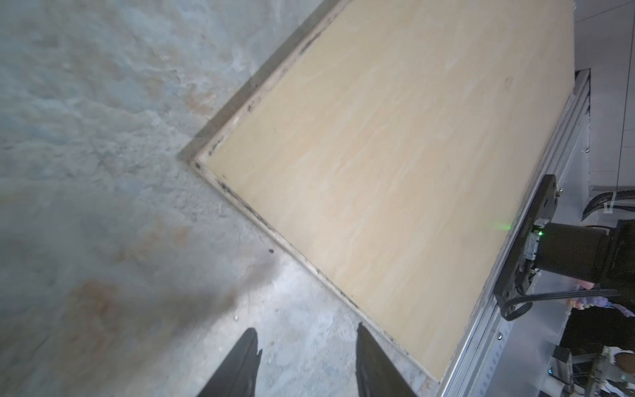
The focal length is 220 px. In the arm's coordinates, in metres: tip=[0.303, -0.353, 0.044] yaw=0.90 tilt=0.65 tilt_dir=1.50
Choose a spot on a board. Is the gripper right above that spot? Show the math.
Board: at (378, 154)
Spot straight below the gripper: (281, 304)
Offset right in the image ≈ 0.065 m
Offset up in the image ≈ 0.076 m
Image right, in the arm's axes = (cos(yaw), sin(yaw)) = (cos(0.90), sin(0.90)) = (0.622, 0.783)
Image up, in the arm's axes = (-sin(yaw), cos(yaw)) = (-0.783, 0.622)
Move = offset right × image right + offset up × image up = 0.065 × (0.622, 0.783) + 0.076 × (-0.783, 0.622) = (-0.019, 0.098) m
Goal = tip + move = (0.303, -0.353) + (-0.019, 0.098) = (0.284, -0.255) m
Length of the move = √((-0.019)² + 0.098²) = 0.100 m
Lined up (within 0.02 m)? 0.100 ≥ 0.02, so no
